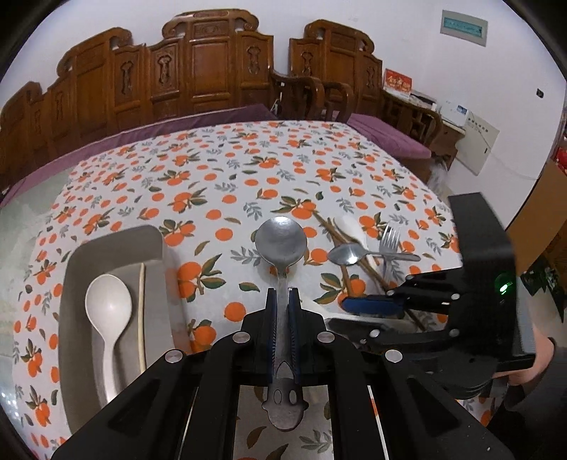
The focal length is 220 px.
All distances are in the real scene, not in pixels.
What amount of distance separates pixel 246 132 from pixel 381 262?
43.2cm

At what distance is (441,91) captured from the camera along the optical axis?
48.09 inches

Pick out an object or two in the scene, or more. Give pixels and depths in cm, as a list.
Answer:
- orange-print tablecloth [248, 169]: 36.7 cm
- grey tray [117, 245]: 18.2 cm
- white spoon [107, 307]: 15.3 cm
- pale chopstick [141, 311]: 17.6 cm
- large metal spoon [282, 245]: 17.1 cm

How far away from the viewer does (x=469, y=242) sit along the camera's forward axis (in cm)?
6.9

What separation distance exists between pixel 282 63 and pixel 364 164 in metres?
1.049

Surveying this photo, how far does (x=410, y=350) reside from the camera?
11.6 cm

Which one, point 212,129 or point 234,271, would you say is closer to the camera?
point 234,271

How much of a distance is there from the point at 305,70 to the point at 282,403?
1429mm

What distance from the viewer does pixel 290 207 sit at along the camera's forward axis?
306 millimetres

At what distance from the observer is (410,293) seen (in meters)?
0.163

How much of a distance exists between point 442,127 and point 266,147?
3.616ft

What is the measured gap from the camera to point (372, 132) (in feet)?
2.849

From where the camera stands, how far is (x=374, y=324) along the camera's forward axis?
0.506 feet

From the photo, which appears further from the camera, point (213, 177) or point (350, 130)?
point (350, 130)

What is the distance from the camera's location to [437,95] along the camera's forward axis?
1.239m

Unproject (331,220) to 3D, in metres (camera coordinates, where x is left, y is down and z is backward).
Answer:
(-0.068, -0.028, -0.298)

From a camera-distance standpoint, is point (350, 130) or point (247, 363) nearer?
point (247, 363)

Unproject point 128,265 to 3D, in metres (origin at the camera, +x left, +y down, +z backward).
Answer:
(0.179, 0.029, -0.206)
